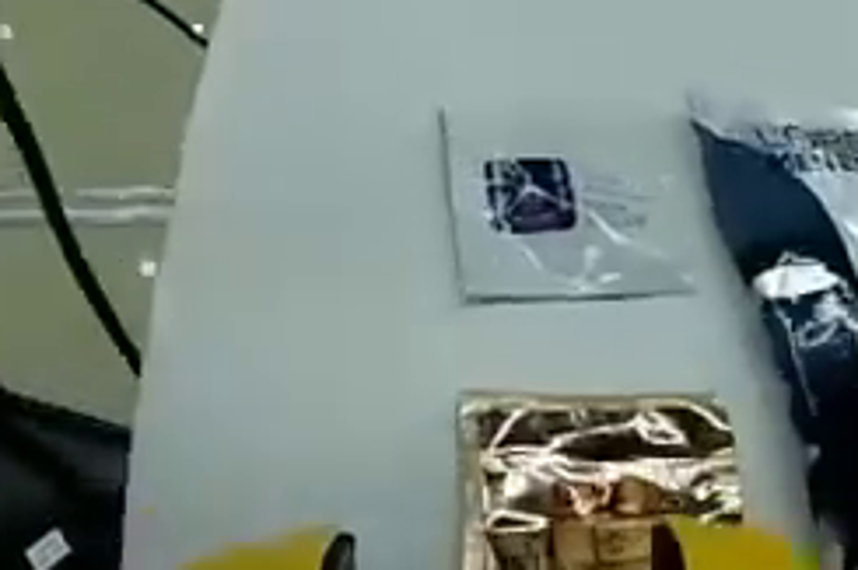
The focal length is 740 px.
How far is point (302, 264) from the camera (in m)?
0.169
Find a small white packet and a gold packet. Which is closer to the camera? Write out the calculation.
Small white packet: at (562, 187), depth ~ 19.4 cm
Gold packet: at (569, 473), depth ~ 14.8 cm
Comparison: 14.8 < 19.4
Closer: gold packet
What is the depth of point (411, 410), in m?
0.152
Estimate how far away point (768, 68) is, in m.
0.240
